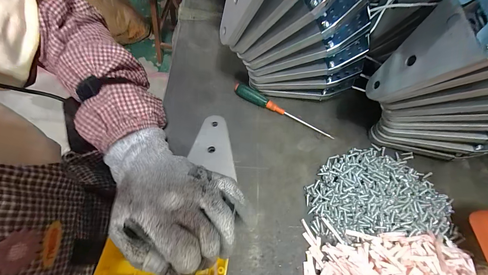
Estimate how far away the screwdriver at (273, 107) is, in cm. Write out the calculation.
Edges: (234, 85), (333, 138)
Actual size across the line of sight ≈ 15.3 cm
Size in the image = √((333 − 234)² + (138 − 85)²) = 112 px
Focal length ≈ 220 px
Depth = focal length × actual size ÷ size in the image = 220 × 15.3 ÷ 112 = 30.1 cm
